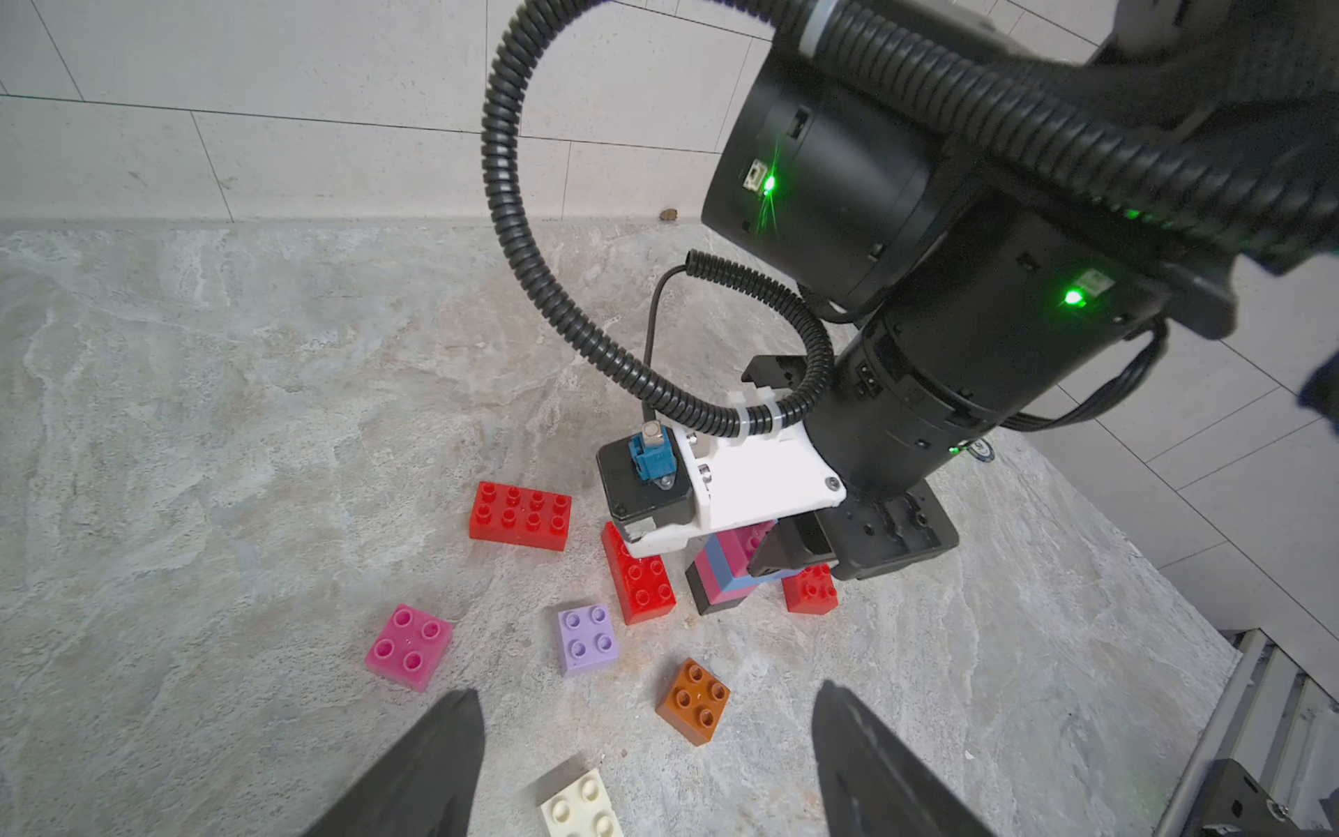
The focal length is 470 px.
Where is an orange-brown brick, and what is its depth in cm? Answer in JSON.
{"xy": [693, 699], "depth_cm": 27.0}
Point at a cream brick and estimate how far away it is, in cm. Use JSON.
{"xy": [584, 805], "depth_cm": 22.8}
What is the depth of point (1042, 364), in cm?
13.6
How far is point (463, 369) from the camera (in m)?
0.38
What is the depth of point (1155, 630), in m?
0.45
